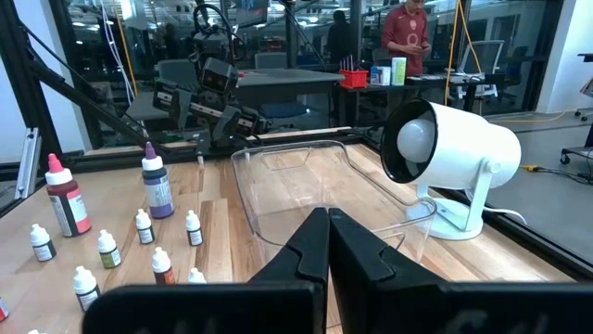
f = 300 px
Input: Seen through the front of a slide of this image, which side holds the small bottle @ (42,244), right or left?
Output: left
Input: Pulling the white-capped bottle @ (143,219) toward the side edge of the photo it's closest to: right or left?
Output: left
Input: Reading the image from its right edge, does the small bottle @ (42,244) come later than the white-capped bottle @ (143,219)?
Output: yes
